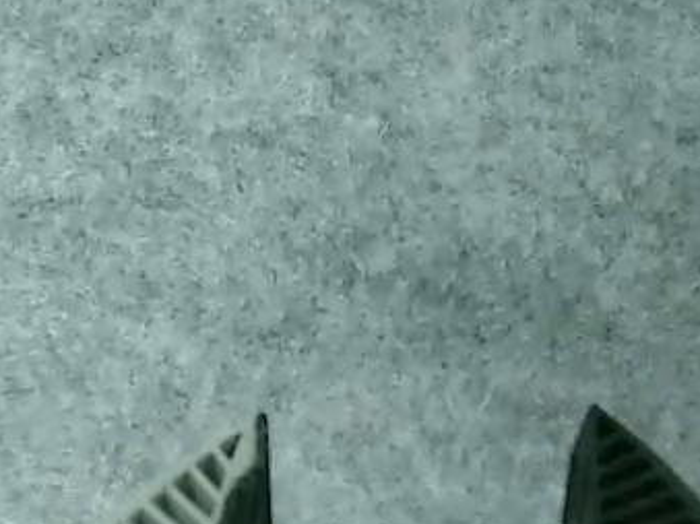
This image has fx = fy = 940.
1. How far does the surface at (85, 454) lie from the point of view of this shot? No need to be exact. Use a full sentence.
The picture puts the surface at (85, 454) at a depth of 18cm.
2. Please report the distance between the lens and the surface at (432, 504). No need to be exact. Use a full sentence.
The surface at (432, 504) sits 19cm from the camera.
3. How far is the surface at (116, 213) from me, looking through this camera? No need to be exact. Use a full sentence.
The surface at (116, 213) sits 18cm from the camera.
4. The surface at (422, 176) — depth? No need to be exact. Use a full sentence.
The range from the camera to the surface at (422, 176) is 19cm.
5. So how far away from us is the surface at (93, 13) in this picture? No need to be exact. Use a full sentence.
The surface at (93, 13) lies at roughly 19cm from the camera.
6. Estimate the distance between the camera and the surface at (467, 36). No need to be exact. Use a full sentence.
The surface at (467, 36) is at a depth of 19cm.
7. How far are the surface at (93, 13) and the surface at (432, 504) from each other? No need to be exact. Use a full sentence.
The surface at (93, 13) and the surface at (432, 504) sit about 12cm from each other.
8. What depth would a depth sensor at the camera report for the surface at (9, 428)? No need to be exact. Use a full sentence.
The range from the camera to the surface at (9, 428) is 18cm.
